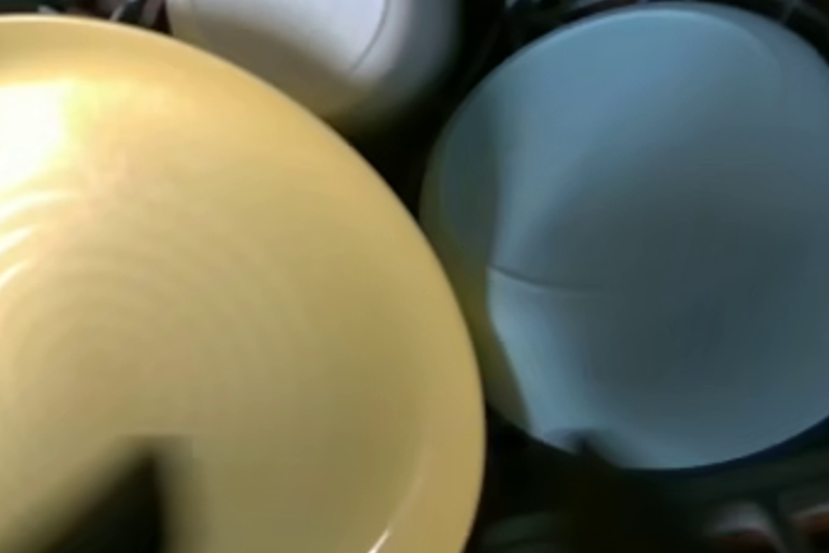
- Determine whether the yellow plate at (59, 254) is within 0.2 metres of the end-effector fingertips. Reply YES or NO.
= YES
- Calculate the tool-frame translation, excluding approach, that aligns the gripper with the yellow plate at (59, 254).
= 0.070 metres to the left and 0.024 metres down
